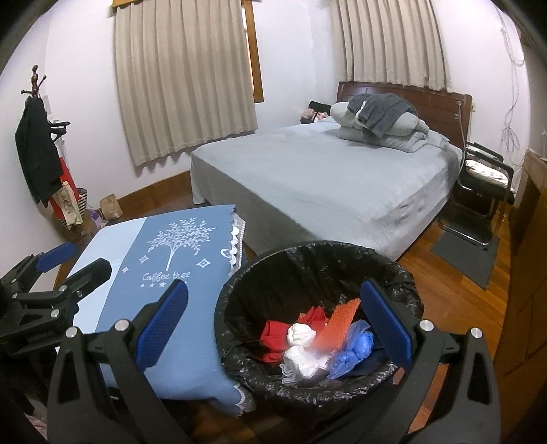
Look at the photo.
Where in the image can you see the white tree? (172, 246)
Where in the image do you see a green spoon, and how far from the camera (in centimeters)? I'd need a view that shows the green spoon, and this one doesn't.
Of the scrunched blue plastic bag and the spot at pixel (123, 226), which has the smaller depth? The scrunched blue plastic bag, I think.
what depth is the spot at pixel (297, 193) at
Use centimeters. Looks like 78.3 centimeters.
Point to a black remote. I don't see any black remote in this image.
